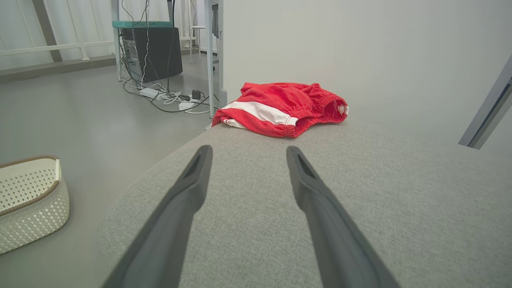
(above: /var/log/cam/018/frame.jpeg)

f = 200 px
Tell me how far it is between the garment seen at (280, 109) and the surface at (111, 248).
31.8cm

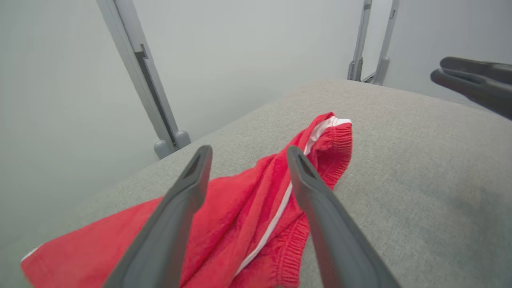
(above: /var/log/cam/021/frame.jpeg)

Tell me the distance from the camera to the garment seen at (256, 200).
16.9cm

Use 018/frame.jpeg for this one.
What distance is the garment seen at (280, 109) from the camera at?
37.6cm

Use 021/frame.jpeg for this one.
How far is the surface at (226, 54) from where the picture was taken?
60.1cm

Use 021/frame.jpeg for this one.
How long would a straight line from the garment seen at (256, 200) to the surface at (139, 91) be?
47.9cm

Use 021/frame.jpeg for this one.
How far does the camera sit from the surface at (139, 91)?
50.0cm

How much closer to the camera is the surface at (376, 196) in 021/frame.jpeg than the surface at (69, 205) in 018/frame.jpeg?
39.9cm

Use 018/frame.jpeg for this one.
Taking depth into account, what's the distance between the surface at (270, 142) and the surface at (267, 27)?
64.1cm

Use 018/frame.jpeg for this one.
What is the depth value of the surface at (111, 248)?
20.1cm

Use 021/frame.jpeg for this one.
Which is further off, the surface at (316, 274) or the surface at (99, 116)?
the surface at (99, 116)

